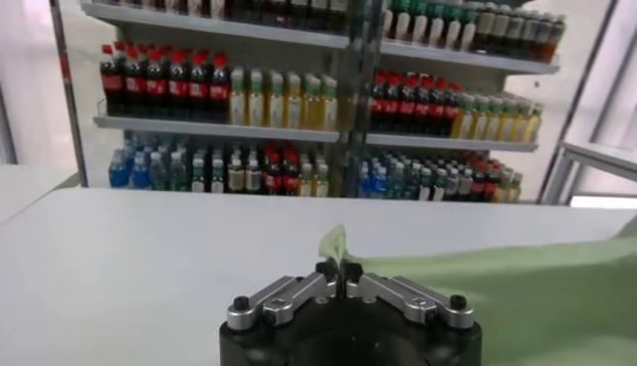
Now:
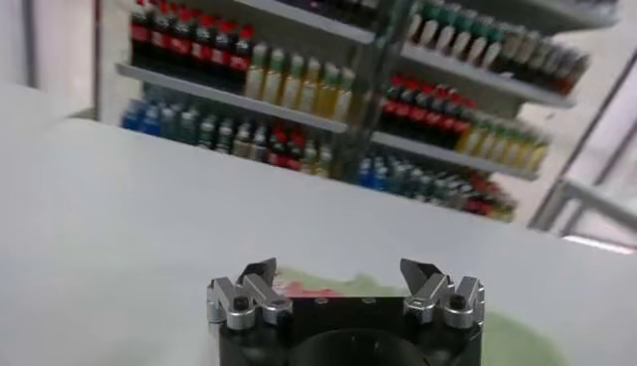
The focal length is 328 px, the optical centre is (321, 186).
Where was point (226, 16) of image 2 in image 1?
[196, 47]
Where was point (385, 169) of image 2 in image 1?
[384, 169]
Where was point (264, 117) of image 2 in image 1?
[254, 142]
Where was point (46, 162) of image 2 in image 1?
[37, 248]
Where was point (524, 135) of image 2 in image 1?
[515, 108]
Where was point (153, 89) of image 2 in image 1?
[137, 134]
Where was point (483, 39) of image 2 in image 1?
[456, 22]
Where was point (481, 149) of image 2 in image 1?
[476, 130]
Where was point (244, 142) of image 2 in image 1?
[238, 171]
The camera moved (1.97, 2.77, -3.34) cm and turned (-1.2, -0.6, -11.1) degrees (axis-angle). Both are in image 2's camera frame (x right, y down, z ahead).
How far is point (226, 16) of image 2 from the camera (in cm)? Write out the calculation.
Match in image 1: (196, 47)
Lens distortion: small
With the camera's turn undone = (196, 47) rotated by (1.2, 0.6, 11.1) degrees = (229, 18)
Shift in x = 229 − 226 = 3 px, too small to triangulate
Depth by eye ≈ 138.2 cm
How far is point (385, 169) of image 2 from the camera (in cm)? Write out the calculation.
Match in image 1: (384, 169)
Lens distortion: small
With the camera's turn undone = (384, 169) rotated by (1.2, 0.6, 11.1) degrees = (390, 175)
Shift in y = 175 − 169 = 6 px, too small to triangulate
Depth by eye ≈ 152.6 cm
